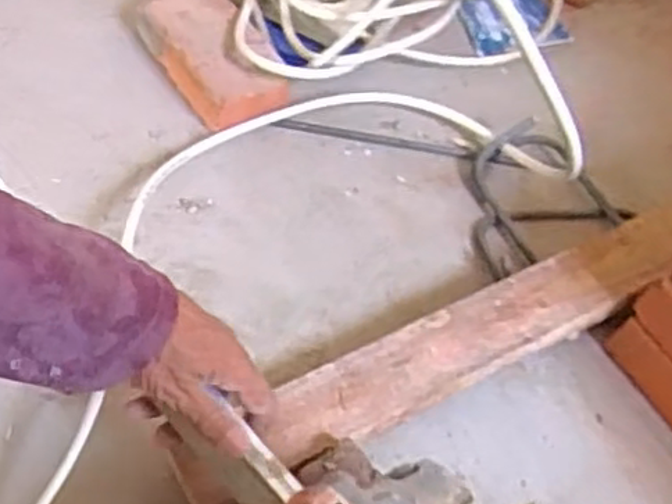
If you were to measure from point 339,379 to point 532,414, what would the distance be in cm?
15.6

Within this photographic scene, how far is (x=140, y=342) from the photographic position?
48.9cm

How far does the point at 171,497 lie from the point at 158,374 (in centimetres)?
13.0

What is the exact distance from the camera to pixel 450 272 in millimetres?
751

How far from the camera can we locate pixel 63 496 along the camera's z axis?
1.884 feet

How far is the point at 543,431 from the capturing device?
0.69 meters

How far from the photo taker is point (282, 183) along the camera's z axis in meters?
0.78

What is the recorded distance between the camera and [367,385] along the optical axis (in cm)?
63.7

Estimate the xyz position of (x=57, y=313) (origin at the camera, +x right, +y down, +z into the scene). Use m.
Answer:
(-0.151, 0.033, 0.450)

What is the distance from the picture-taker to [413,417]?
66.8cm

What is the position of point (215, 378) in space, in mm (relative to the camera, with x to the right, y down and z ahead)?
(-75, 77, 523)

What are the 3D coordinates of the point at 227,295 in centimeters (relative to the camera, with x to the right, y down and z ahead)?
(-9.1, 3.5, 70.0)

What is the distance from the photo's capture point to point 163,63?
0.80m

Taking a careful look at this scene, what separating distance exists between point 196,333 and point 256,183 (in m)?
0.28

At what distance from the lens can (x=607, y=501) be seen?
0.67 metres
